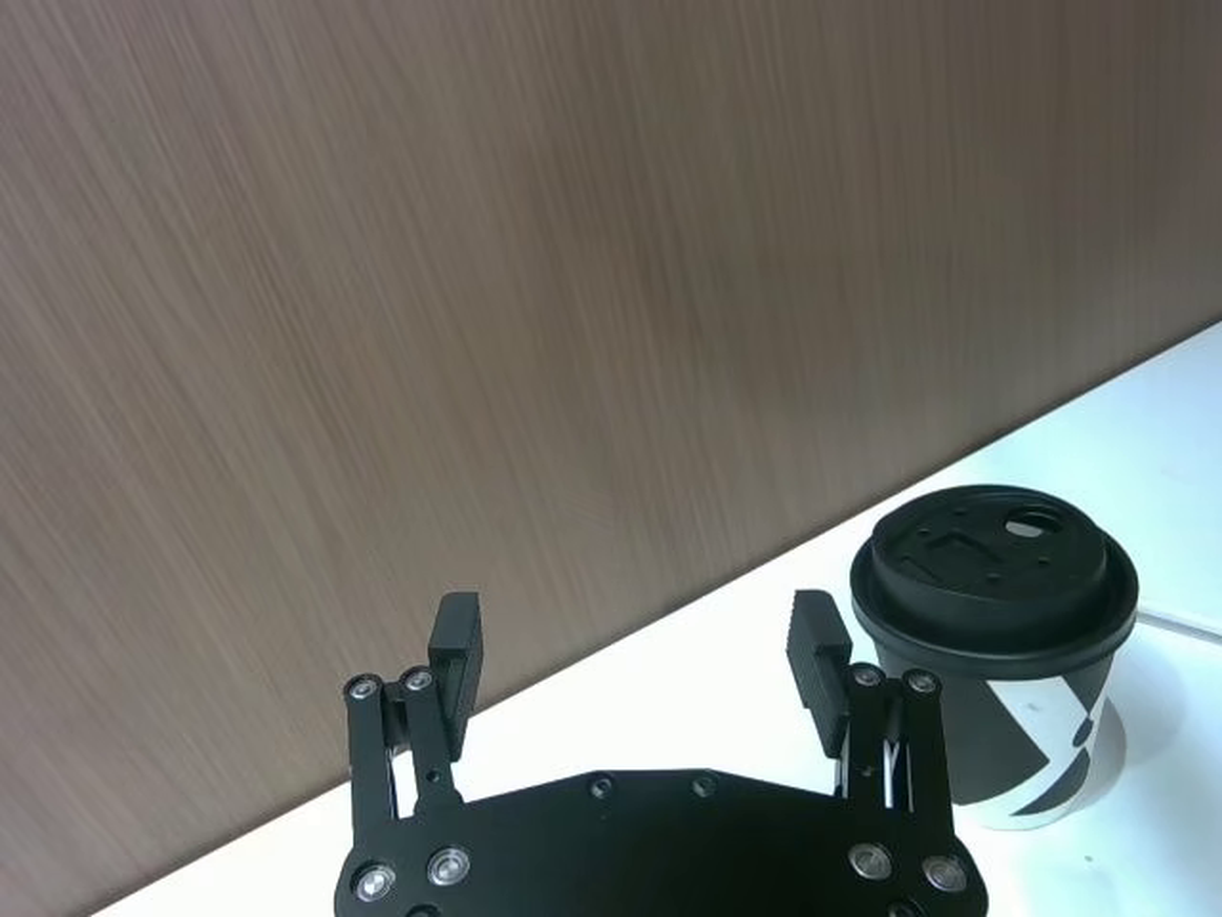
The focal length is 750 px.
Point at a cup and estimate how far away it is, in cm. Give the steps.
Position in the image: (990, 587)
Edges: (940, 492), (1088, 768)
Span in pixels = sqrt((1088 - 940)^2 + (768 - 492)^2) = 313 px
Physical span: about 10.7 cm
Depth = focal length * physical span / span in pixels = 750 * 10.7 / 313 = 25.6 cm
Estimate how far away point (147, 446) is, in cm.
30.1
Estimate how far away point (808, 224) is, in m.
0.40
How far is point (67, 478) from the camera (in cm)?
29.3
